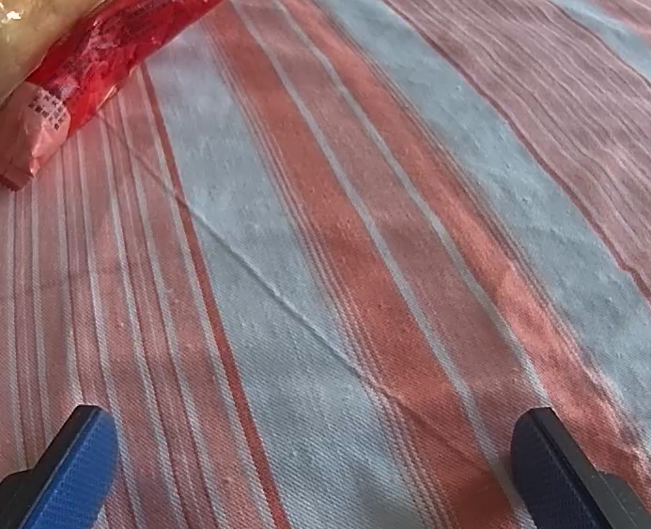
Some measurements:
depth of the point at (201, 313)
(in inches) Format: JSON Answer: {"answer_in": 5.4}
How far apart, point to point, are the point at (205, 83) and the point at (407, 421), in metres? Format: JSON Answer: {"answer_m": 0.138}
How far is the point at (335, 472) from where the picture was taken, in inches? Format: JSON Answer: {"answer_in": 4.5}
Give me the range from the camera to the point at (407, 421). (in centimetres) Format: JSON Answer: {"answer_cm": 12.0}
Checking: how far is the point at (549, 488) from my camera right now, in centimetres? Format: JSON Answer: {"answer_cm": 9.4}
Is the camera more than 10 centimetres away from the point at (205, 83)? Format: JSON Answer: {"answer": true}
